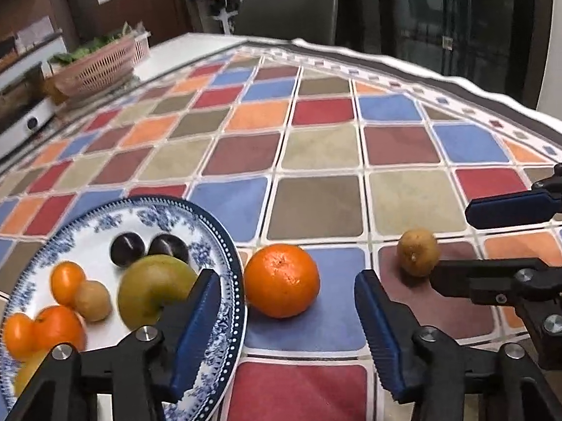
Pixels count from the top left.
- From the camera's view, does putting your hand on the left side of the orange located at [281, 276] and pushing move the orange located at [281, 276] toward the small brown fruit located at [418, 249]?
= yes
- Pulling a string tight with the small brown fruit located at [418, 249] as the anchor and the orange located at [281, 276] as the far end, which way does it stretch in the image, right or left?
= left
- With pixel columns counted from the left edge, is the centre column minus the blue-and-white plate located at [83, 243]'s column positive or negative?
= positive
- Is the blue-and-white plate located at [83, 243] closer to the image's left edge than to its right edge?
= yes
